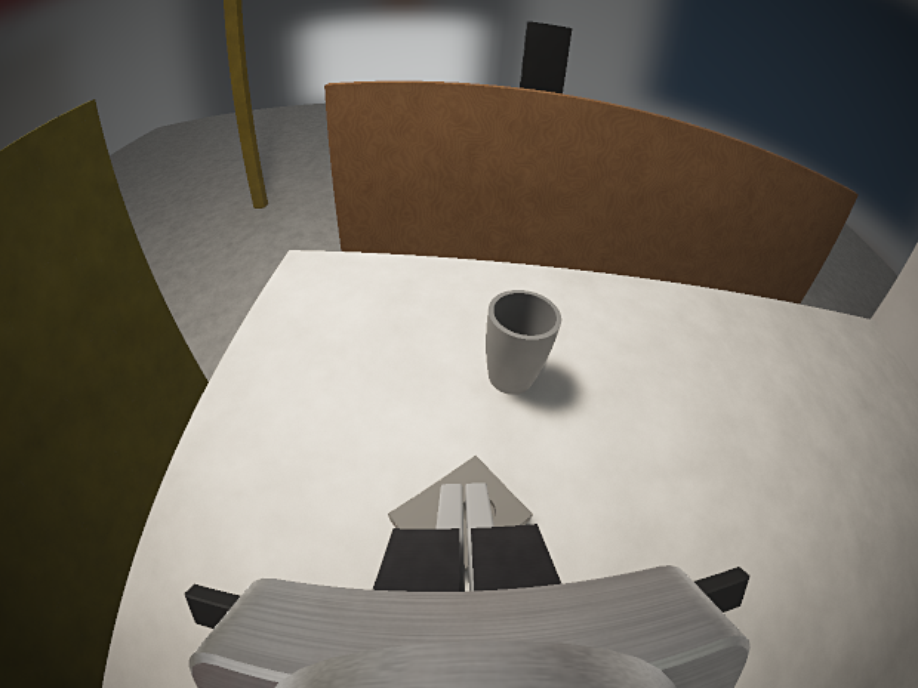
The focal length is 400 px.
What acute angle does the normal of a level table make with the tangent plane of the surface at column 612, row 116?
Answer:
0 deg
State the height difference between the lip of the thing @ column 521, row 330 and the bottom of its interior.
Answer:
2.7 inches
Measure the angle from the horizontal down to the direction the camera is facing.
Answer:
46 deg
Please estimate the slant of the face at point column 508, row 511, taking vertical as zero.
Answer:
90 deg
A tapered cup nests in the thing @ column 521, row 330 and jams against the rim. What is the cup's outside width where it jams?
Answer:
1.8 inches
